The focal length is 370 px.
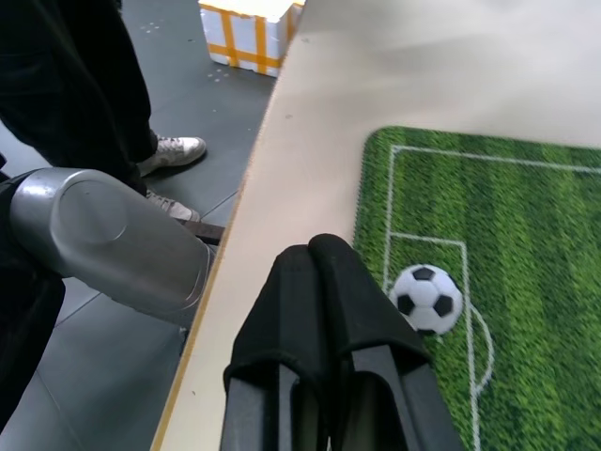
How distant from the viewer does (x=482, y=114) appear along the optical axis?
0.637ft

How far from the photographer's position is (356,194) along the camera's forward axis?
0.554ft

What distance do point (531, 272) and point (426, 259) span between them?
40mm

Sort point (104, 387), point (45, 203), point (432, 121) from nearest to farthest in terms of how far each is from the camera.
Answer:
1. point (432, 121)
2. point (45, 203)
3. point (104, 387)

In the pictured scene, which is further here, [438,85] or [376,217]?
[438,85]

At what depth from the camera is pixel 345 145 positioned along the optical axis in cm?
18.6

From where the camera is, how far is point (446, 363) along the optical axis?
12.8cm

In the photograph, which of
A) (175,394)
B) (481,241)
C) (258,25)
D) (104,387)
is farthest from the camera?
(258,25)

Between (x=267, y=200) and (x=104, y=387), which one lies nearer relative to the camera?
(x=267, y=200)

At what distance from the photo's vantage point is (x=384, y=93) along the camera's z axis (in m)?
0.206

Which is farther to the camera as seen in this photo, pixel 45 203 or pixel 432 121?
pixel 45 203

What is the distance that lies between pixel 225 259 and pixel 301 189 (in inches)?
1.89

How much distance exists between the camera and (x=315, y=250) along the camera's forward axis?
86 mm

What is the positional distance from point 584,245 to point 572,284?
2.0cm

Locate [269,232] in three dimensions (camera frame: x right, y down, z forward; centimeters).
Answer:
(-1.1, 0.3, 15.9)

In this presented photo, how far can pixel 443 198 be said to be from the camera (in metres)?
0.165

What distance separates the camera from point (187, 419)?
4.84 inches

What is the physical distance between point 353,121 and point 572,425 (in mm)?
153

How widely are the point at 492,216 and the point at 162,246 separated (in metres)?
0.319

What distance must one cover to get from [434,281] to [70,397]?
891 millimetres

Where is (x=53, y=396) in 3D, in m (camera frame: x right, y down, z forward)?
(-0.508, 0.358, 0.766)

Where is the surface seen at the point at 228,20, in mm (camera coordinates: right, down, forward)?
(-209, -638, 1145)

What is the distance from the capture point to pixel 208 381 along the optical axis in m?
0.130
